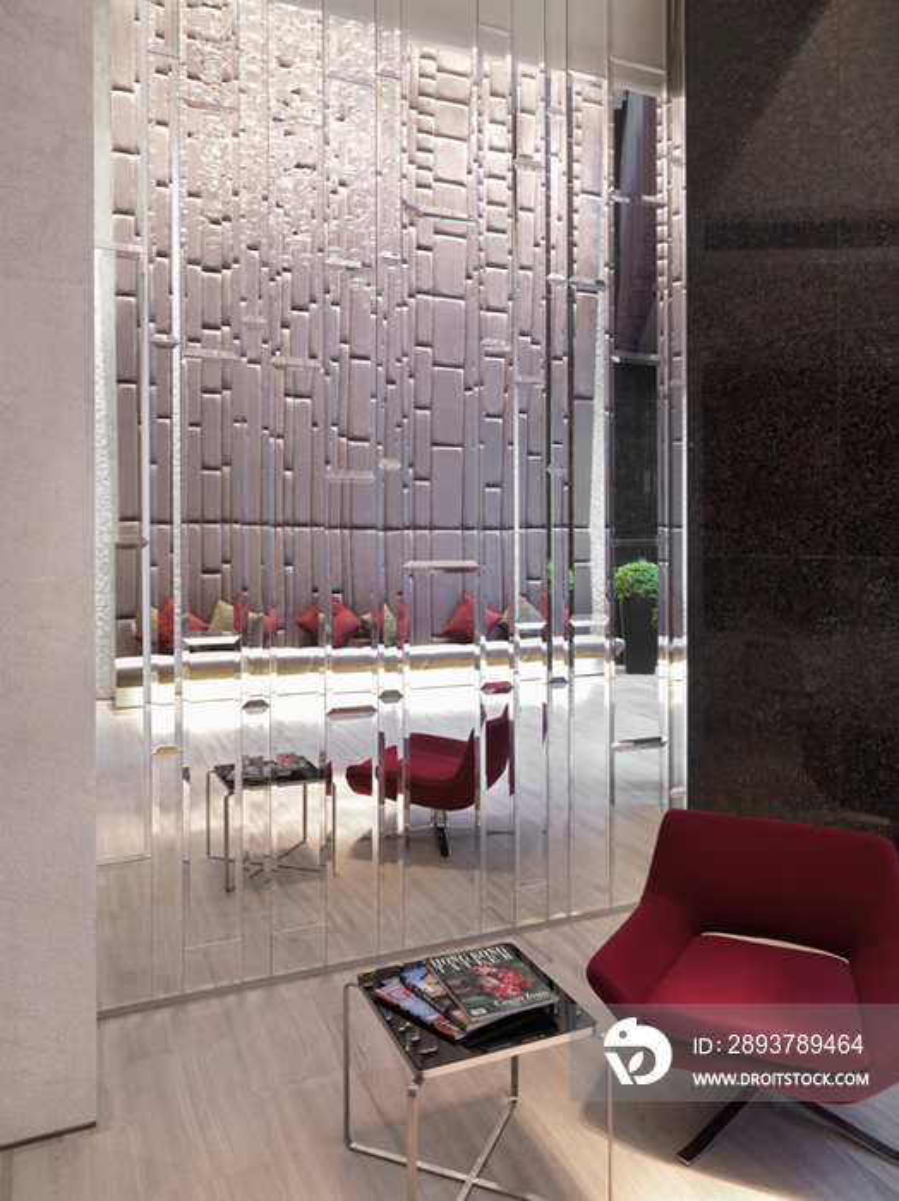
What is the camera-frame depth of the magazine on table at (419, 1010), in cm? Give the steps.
Edge pixels: (380, 985), (464, 1036)
Real span across the view ≈ 22.2 cm
Apparent span = √((464 − 380)² + (1036 − 985)²) = 98 px
Focal length ≈ 850 px
Depth = focal length × real span / apparent span = 850 × 22.2 / 98 = 192.6 cm
